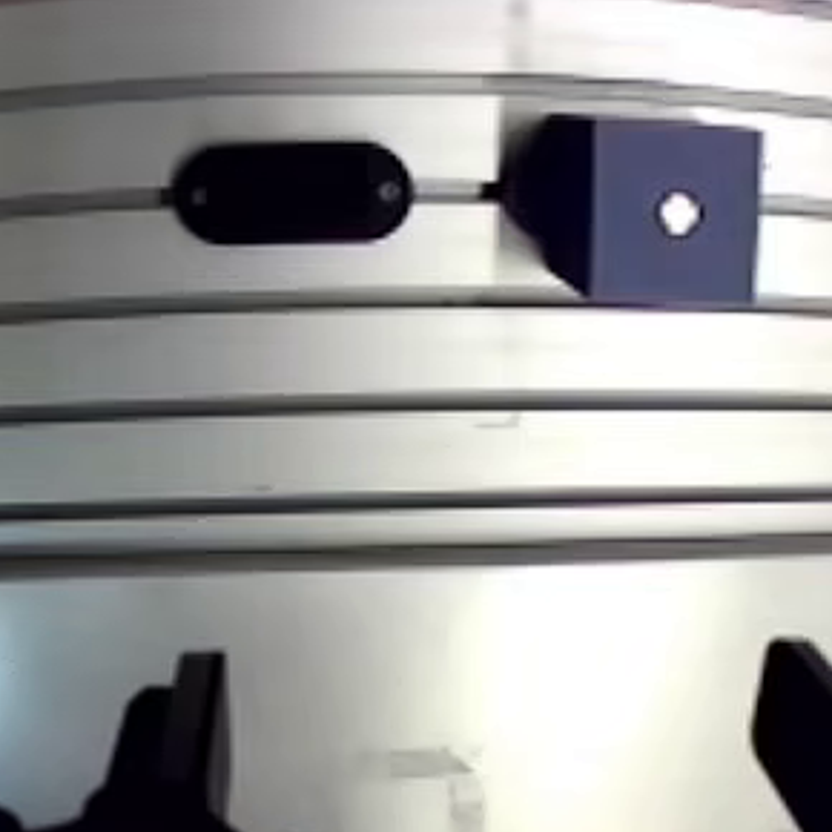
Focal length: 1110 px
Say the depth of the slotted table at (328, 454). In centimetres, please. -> It's roughly 52.4 centimetres from the lens.
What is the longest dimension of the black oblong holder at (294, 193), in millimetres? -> I make the black oblong holder at (294, 193) about 111 millimetres.
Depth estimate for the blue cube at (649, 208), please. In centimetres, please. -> 41.2 centimetres from the camera.
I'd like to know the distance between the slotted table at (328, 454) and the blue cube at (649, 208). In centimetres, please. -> Looks like 19.3 centimetres.
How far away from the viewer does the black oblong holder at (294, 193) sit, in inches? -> 18.1 inches from the camera.
